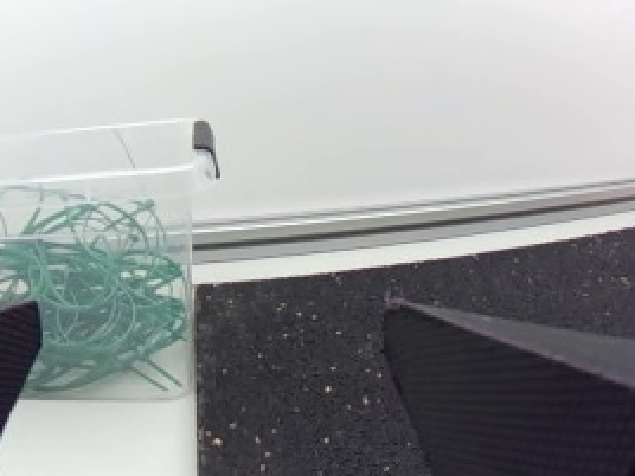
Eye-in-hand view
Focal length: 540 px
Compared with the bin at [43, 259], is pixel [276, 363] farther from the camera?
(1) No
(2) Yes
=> (2)
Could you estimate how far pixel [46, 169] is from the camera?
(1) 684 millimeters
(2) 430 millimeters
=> (2)
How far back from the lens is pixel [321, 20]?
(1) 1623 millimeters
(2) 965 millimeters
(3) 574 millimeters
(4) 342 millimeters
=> (3)
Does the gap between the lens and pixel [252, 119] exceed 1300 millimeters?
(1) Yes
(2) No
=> (2)
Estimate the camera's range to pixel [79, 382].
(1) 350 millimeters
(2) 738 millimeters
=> (1)
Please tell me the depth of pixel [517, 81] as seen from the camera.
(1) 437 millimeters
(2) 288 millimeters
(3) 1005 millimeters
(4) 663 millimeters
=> (4)
